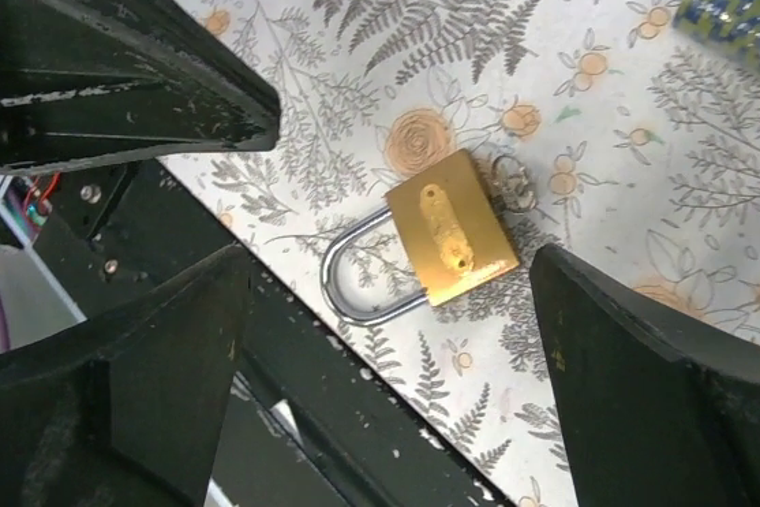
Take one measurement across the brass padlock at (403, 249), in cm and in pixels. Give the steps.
True span ≈ 12.9 cm
Edge pixels: (323, 288), (530, 189)
Apparent span = sqrt((530 - 323)^2 + (288 - 189)^2) = 229 px
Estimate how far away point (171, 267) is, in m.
0.388
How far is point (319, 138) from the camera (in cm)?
35.2
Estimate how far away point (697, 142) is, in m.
0.268
